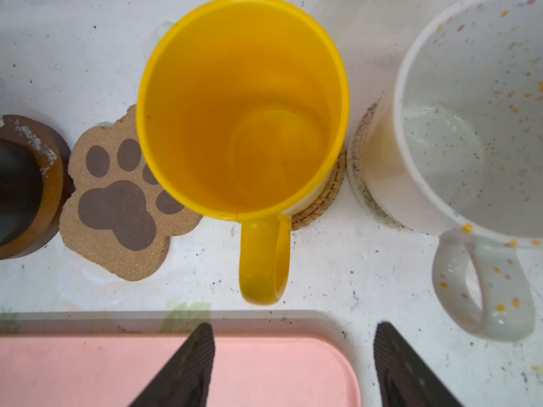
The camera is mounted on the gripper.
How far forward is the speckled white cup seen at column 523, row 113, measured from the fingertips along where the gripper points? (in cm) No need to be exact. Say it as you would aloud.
eight centimetres
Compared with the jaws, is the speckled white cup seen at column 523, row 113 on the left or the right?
right
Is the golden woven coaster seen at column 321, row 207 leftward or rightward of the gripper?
right
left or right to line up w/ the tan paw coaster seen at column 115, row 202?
left
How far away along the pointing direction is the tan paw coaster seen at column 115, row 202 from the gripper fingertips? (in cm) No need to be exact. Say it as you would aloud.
twelve centimetres
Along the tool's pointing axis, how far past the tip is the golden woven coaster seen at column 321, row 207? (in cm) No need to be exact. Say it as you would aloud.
ten centimetres
